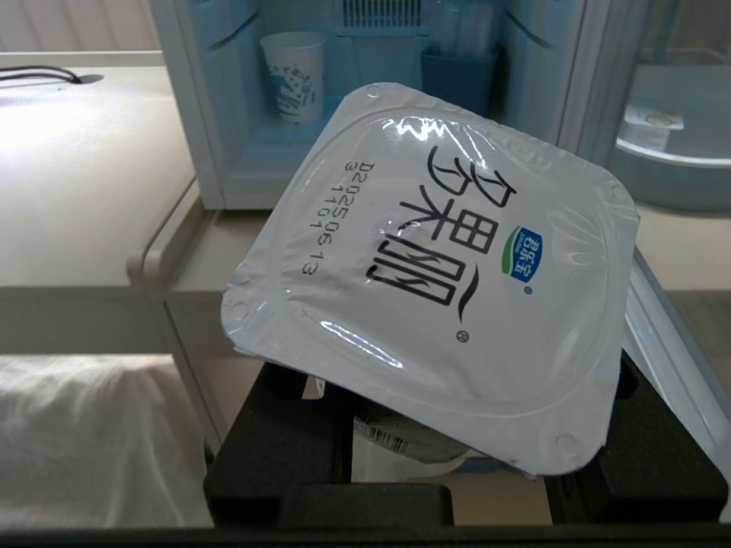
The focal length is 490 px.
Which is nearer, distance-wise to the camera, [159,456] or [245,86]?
[245,86]

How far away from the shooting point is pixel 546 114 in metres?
0.446

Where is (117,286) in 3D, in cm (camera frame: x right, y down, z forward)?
(-22.6, 1.2, 46.4)

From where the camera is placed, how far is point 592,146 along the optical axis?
0.396 meters

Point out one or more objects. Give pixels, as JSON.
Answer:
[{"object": "cup", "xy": [429, 281]}]

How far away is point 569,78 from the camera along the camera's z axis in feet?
1.277

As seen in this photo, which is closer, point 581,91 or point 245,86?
point 581,91

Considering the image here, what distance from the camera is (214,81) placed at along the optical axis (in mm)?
468

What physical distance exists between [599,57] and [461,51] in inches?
8.93

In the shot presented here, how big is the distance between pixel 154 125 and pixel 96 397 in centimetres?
42.0

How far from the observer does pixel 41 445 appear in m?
0.794

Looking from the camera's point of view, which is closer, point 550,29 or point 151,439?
point 550,29

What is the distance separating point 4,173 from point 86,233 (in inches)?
8.93

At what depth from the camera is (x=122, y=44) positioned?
39.82 inches

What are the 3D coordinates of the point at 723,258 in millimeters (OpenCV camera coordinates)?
(350, -15, 461)

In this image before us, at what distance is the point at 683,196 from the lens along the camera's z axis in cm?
52.6

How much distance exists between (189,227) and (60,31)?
2.548 ft

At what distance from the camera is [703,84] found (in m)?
0.760
